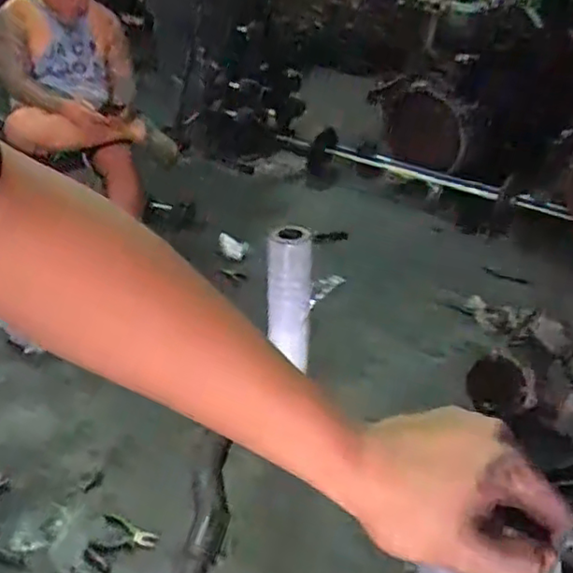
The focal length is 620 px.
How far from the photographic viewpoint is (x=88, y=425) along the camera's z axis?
76.38 inches

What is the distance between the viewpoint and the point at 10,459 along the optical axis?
183.2 centimetres

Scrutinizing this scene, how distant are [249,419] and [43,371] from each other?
1954 mm

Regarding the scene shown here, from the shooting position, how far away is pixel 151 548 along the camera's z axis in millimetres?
1581

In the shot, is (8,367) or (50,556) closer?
(50,556)

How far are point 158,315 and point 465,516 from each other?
19.0 centimetres

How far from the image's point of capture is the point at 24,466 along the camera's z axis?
1.809m

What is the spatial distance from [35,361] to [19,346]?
4.32 inches

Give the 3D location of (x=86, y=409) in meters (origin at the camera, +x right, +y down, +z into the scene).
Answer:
(-0.625, 0.385, 1.988)

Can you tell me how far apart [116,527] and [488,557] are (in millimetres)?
1499

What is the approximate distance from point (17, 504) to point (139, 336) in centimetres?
161.3

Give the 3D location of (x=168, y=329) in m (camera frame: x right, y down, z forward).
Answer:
(-0.063, 0.023, 0.338)

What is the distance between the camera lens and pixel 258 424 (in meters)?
0.355

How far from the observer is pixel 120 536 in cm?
161.4

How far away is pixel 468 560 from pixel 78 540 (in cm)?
150.8

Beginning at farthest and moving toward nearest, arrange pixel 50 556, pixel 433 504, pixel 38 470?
pixel 38 470 → pixel 50 556 → pixel 433 504

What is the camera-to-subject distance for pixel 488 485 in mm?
329

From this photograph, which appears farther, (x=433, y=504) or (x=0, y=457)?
(x=0, y=457)

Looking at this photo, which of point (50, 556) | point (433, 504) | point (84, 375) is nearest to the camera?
point (433, 504)

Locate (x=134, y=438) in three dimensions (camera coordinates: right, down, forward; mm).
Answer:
(-448, 447, 1875)

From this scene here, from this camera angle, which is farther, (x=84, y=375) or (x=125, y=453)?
(x=84, y=375)

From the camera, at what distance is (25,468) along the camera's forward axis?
5.915 feet

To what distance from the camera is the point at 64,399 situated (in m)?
2.034
